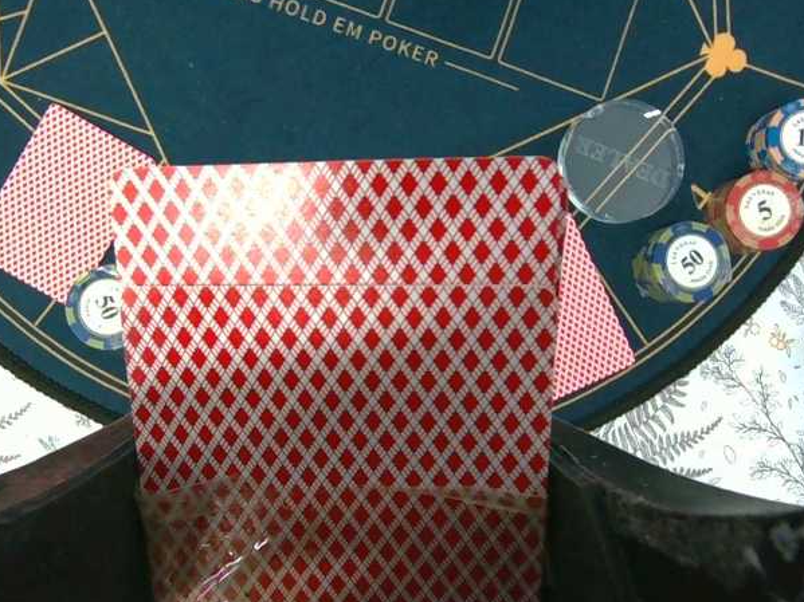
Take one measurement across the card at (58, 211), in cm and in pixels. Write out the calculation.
True size ~ 8.8 cm
Edge pixels: (19, 280), (104, 132)
Size in the image = sqrt((104 - 19)**2 + (280 - 132)**2) = 171 px
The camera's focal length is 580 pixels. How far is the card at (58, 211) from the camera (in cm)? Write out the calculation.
Depth = focal length * true size / size in the image = 580 * 8.8 / 171 = 29.8 cm
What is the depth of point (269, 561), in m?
0.090
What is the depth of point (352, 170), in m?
0.080
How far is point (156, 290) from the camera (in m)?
0.084
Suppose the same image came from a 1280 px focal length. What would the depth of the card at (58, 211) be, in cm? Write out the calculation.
Depth = focal length * true size / size in the image = 1280 * 8.8 / 171 = 65.9 cm
